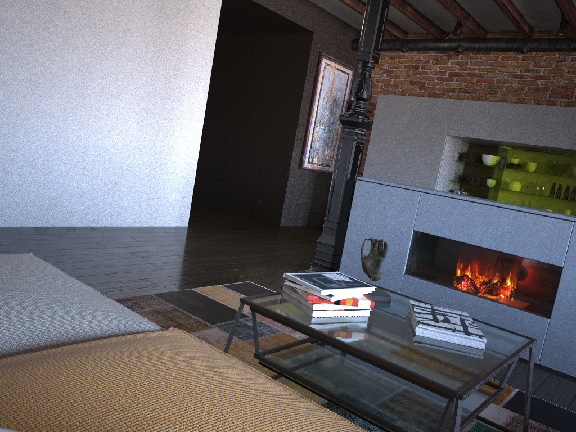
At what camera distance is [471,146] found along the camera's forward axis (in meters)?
5.97

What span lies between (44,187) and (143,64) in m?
1.36

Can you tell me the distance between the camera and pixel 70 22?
12.6 ft

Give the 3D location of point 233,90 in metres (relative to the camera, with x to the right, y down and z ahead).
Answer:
(-0.75, -1.79, 6.91)

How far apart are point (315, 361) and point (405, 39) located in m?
5.43

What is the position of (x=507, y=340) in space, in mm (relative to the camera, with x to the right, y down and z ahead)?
(759, 419, 1723)

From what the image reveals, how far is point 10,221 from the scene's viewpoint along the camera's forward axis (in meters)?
3.82

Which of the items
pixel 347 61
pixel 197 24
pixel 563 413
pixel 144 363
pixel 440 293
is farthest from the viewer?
pixel 347 61

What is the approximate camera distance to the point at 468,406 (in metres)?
1.64

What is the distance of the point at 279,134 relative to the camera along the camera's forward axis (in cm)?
638

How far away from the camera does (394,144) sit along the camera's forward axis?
5826mm

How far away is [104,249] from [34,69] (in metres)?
1.45

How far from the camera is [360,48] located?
3682mm

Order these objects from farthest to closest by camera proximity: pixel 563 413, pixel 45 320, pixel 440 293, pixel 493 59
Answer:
pixel 493 59, pixel 440 293, pixel 563 413, pixel 45 320

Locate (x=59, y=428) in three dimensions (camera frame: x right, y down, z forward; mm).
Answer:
(-368, 337, 804)

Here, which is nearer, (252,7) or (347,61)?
(252,7)

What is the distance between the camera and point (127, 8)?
4.17 meters

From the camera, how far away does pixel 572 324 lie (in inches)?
104

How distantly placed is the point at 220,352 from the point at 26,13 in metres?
3.38

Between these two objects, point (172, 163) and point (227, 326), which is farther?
point (172, 163)

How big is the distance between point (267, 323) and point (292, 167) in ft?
12.6

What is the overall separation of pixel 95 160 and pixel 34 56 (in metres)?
0.92
